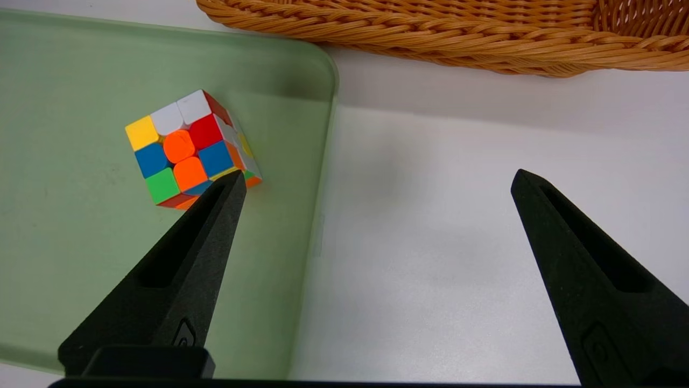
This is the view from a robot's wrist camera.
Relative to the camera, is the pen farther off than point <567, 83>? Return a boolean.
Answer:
I can't spot any pen.
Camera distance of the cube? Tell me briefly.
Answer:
Its depth is about 0.212 m.
